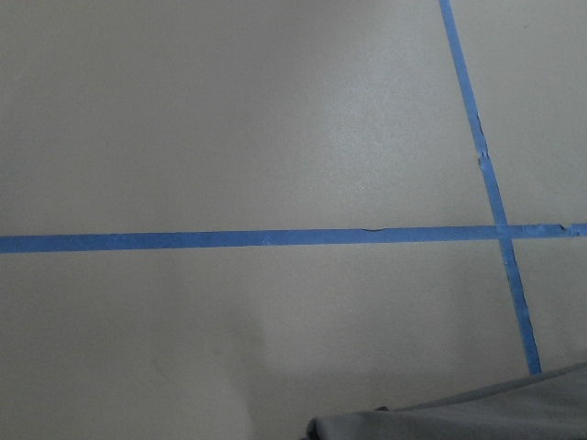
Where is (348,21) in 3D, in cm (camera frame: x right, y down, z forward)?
(4.4, -16.0, 34.0)

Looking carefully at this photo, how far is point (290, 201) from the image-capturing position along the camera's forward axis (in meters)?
0.28

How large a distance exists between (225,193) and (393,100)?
0.15 meters

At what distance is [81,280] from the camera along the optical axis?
0.802 feet

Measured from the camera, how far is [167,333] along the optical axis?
0.24 meters

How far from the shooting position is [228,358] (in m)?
0.24

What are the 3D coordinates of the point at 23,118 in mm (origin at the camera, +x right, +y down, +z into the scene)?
(-172, -66, 271)

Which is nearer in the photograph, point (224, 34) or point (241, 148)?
point (241, 148)

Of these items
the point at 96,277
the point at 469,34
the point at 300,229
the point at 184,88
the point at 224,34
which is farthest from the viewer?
the point at 469,34

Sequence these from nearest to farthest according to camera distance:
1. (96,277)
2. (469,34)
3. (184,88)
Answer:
(96,277) → (184,88) → (469,34)

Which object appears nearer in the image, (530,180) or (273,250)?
(273,250)

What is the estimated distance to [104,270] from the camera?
248mm

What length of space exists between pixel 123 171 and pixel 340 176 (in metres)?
0.14

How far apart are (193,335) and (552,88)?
0.34 m

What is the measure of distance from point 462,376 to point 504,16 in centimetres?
30.7

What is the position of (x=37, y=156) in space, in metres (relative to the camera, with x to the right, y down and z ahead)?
(-0.160, -0.041, 0.264)

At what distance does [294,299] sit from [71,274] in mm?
131

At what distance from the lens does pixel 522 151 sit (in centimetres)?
32.5

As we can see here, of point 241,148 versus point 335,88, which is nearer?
point 241,148

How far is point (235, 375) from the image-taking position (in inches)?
9.49

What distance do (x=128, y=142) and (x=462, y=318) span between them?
24.4 centimetres

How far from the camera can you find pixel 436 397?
0.839ft

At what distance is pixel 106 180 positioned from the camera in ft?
0.87
